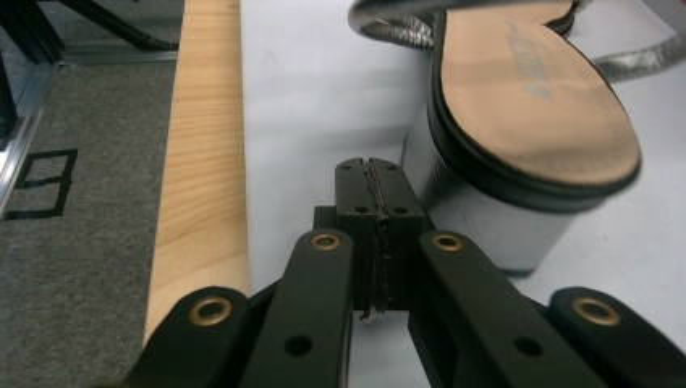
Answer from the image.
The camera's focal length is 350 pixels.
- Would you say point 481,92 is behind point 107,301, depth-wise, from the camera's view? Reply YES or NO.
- NO
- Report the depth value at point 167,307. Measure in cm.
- around 12.2 cm
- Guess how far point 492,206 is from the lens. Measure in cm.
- around 8.3 cm
